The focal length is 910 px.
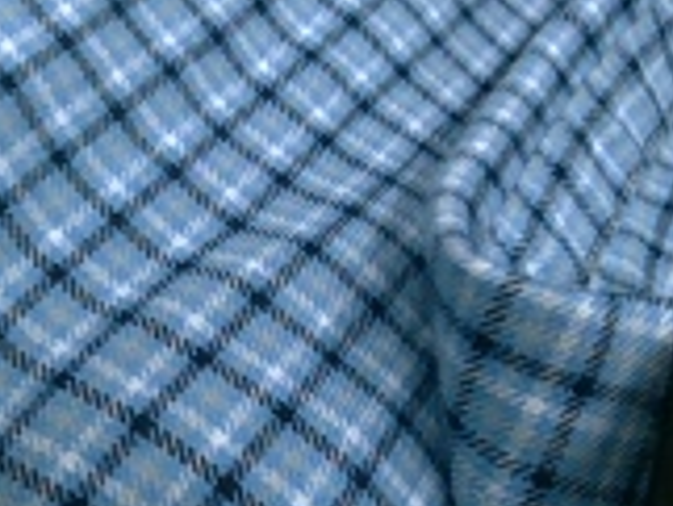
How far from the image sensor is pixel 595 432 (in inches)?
3.70

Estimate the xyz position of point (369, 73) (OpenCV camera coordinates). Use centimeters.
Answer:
(0.4, -2.6, 13.9)

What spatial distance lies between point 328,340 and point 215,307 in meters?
0.01

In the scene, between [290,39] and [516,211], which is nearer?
[516,211]

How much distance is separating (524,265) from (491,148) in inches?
0.59

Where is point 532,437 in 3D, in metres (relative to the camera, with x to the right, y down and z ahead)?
(0.019, 0.019, 0.095)

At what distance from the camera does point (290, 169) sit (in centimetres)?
12.0

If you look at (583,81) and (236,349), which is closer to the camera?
(236,349)

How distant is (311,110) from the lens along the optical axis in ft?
0.44

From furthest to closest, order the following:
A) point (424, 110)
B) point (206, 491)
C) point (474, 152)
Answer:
point (424, 110)
point (474, 152)
point (206, 491)

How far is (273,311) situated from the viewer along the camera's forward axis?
0.316 feet

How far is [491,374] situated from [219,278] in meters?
0.03

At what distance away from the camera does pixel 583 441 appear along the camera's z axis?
0.309 ft

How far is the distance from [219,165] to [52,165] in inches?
0.86

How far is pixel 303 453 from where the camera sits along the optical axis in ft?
0.29

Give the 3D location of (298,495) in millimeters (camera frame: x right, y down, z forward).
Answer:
(-4, 24, 88)

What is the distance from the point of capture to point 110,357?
0.298 feet

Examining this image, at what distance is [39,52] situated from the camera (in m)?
0.10

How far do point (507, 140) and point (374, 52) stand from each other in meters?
0.03

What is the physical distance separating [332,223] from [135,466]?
38mm

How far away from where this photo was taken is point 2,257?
0.308 ft

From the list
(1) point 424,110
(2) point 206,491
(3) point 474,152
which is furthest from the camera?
(1) point 424,110

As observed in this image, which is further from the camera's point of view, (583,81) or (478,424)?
(583,81)
